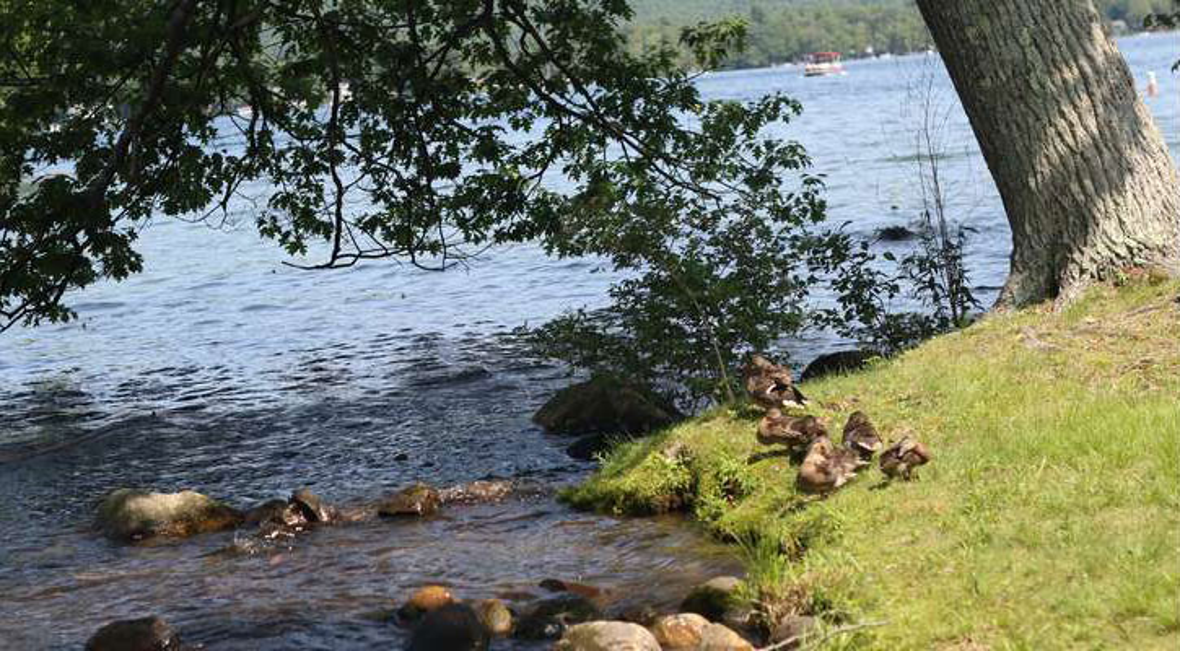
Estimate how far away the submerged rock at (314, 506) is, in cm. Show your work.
Edge pixels: (292, 492), (329, 522)
Physical size ~ 36.9 cm
Apparent size = sqrt((329 - 292)**2 + (522 - 492)**2) = 48 px
Focal length ~ 1380 px
Distance = focal length * physical size / apparent size = 1380 * 36.9 / 48 = 1060.9 cm
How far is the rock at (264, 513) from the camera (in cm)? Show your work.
Edge pixels: (244, 512), (288, 507)
Physical size ~ 34.7 cm
Apparent size = sqrt((288 - 244)**2 + (512 - 507)**2) = 44 px
Distance = focal length * physical size / apparent size = 1380 * 34.7 / 44 = 1088.3 cm
